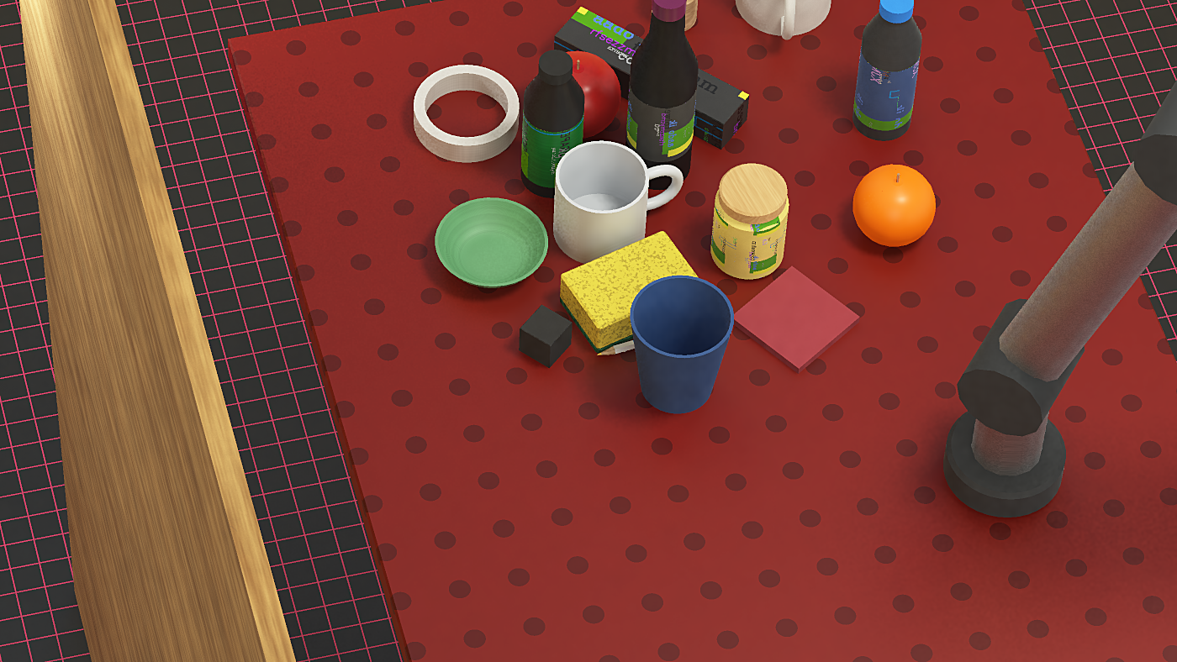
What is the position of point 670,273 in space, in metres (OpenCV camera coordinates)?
(0.072, -0.051, 4.136)

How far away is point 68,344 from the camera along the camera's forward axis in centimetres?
443.1

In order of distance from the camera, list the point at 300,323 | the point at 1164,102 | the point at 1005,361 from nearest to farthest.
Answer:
the point at 1164,102 < the point at 1005,361 < the point at 300,323

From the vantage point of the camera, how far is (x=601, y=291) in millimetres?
4122

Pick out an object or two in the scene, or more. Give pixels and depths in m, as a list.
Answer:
- cup (679,340): 4.111 m
- bowl (491,242): 4.194 m

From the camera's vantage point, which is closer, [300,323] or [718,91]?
[718,91]

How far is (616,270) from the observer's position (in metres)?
4.136

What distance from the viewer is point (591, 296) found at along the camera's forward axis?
13.508 feet

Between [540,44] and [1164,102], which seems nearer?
[1164,102]

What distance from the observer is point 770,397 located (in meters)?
4.106

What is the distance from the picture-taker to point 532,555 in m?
3.995

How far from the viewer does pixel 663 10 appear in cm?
407.1

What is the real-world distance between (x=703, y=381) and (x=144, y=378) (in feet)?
1.811

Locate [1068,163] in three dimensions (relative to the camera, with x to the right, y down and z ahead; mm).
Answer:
(437, -153, 4278)

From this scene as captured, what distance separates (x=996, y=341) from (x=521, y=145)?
0.559 metres

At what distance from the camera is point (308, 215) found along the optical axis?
13.815 feet

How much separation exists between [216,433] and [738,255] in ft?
2.951

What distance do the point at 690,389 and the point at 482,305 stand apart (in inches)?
8.68
